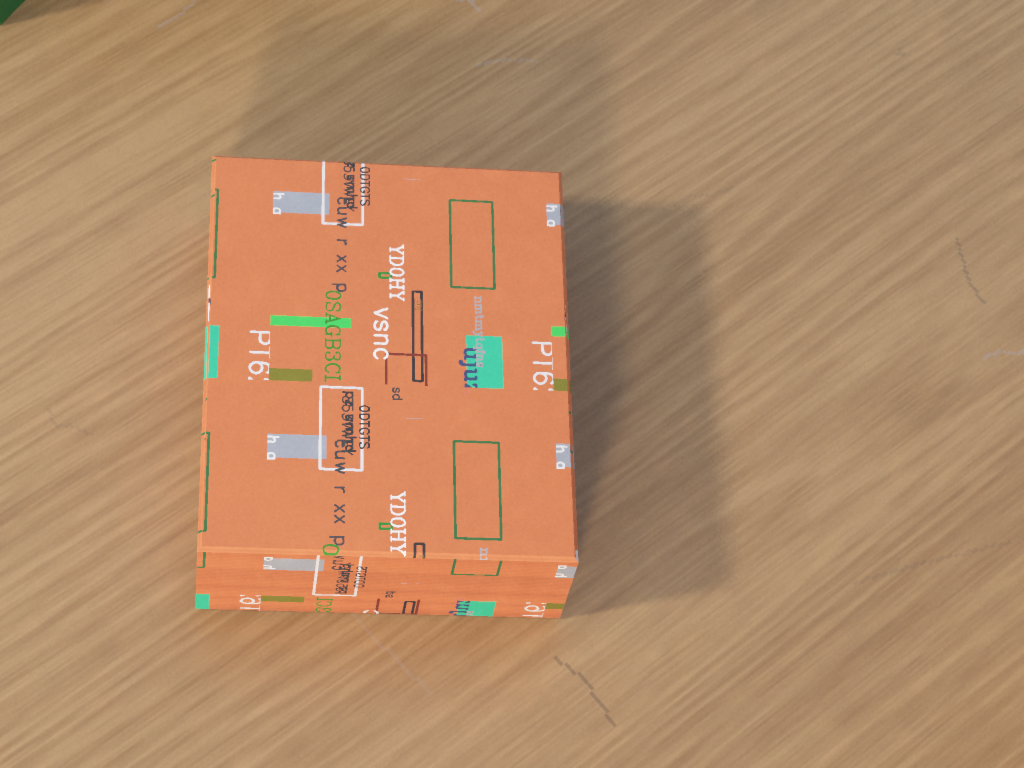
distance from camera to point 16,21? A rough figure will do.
54 centimetres.
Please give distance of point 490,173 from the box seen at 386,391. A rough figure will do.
6 centimetres.
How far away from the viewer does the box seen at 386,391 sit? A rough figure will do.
48 centimetres.
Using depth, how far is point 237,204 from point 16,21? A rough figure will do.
8 centimetres.
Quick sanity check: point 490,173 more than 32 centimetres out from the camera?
Yep.
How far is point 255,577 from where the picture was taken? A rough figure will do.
47 centimetres.
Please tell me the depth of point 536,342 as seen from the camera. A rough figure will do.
49 centimetres.
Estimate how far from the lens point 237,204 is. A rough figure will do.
49 centimetres.
